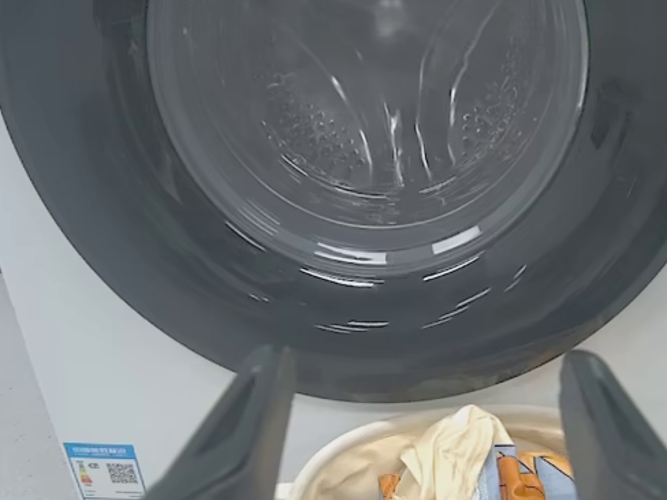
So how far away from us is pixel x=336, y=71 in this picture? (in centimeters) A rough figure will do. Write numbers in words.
Fifty-five centimetres
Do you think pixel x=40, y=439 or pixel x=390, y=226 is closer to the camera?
Pixel x=390, y=226
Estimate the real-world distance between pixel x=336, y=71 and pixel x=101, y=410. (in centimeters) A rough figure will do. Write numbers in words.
Forty centimetres
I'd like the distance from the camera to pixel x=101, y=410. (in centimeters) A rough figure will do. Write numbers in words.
Sixty-nine centimetres
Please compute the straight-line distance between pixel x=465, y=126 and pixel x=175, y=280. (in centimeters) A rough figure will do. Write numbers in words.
Twenty-six centimetres
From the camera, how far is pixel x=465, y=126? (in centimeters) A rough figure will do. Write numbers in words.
Fifty-four centimetres
